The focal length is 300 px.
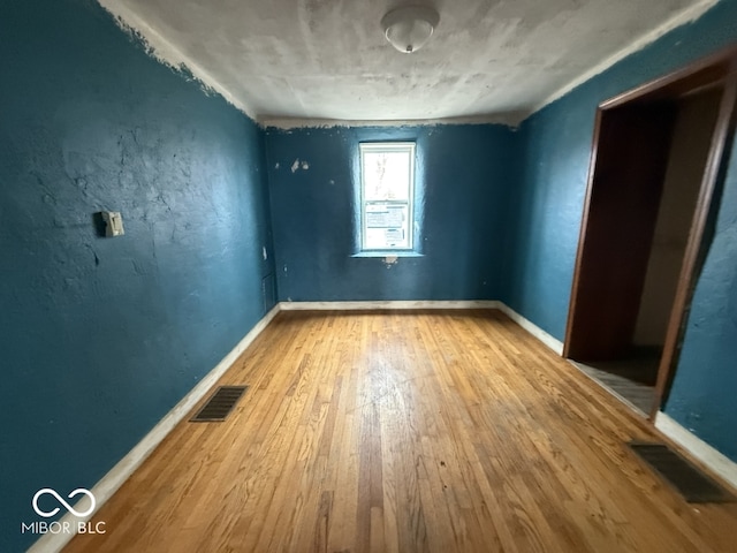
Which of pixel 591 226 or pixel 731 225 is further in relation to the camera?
pixel 591 226

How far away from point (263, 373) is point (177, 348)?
712mm

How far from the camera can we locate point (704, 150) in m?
2.17

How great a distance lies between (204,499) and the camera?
52.8 inches

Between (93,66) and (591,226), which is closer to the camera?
(93,66)

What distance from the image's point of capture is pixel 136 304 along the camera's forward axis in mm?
1537

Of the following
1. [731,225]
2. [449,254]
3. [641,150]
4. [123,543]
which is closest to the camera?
[123,543]

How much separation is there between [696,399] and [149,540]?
2.57m

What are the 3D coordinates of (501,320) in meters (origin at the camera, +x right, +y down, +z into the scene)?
(1.53, 0.51, 3.49)

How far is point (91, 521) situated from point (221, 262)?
5.39ft

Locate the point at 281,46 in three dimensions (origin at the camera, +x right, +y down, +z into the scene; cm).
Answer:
(-52, -138, 181)

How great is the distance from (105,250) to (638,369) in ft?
11.7

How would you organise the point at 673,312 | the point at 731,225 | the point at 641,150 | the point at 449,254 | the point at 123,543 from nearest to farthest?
1. the point at 123,543
2. the point at 731,225
3. the point at 673,312
4. the point at 641,150
5. the point at 449,254

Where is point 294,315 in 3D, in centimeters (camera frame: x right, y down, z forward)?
(-92, 48, 376)

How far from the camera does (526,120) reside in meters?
3.26

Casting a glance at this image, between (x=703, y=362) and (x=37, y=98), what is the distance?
3.09 m

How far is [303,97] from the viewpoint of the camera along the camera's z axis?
2713 mm

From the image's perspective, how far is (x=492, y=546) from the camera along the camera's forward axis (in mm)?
1139

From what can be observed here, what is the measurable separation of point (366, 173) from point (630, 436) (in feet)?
11.1

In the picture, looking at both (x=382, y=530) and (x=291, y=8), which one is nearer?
(x=382, y=530)

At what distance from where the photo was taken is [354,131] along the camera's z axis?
139 inches

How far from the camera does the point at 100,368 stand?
1.33 metres

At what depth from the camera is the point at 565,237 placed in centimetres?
258
